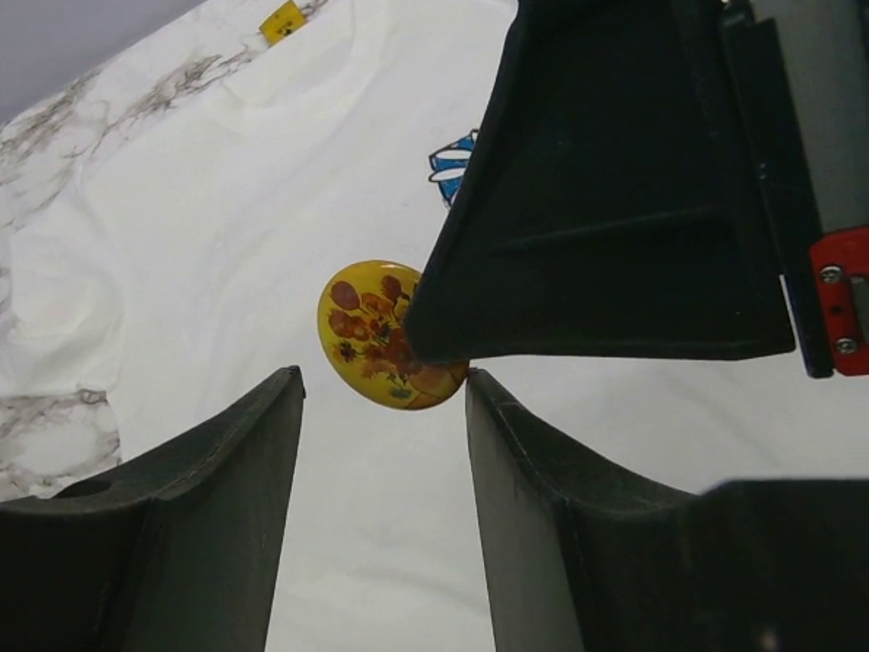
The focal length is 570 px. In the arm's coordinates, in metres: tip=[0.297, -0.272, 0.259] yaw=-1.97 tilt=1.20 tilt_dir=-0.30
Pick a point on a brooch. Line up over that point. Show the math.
Brooch: at (371, 331)
Where the gripper would land: (387, 387)
Offset right in the image ≈ -0.001 m
Offset up in the image ≈ 0.014 m
Image right, in the arm's axes = (cos(yaw), sin(yaw)) = (cos(-1.97), sin(-1.97)) = (-0.389, -0.921)
Image up, in the arm's axes = (-sin(yaw), cos(yaw)) = (0.921, -0.389)
Move = offset right * image right + offset up * image up = -0.001 * (-0.389, -0.921) + 0.014 * (0.921, -0.389) = (0.013, -0.005) m
Target = tip + move = (0.297, -0.272) + (0.013, -0.005) = (0.310, -0.277) m
Distance to move = sqrt(0.013^2 + (-0.005)^2) = 0.014 m
Lined up to begin with (within 0.02 m)? 0.014 < 0.02, so yes
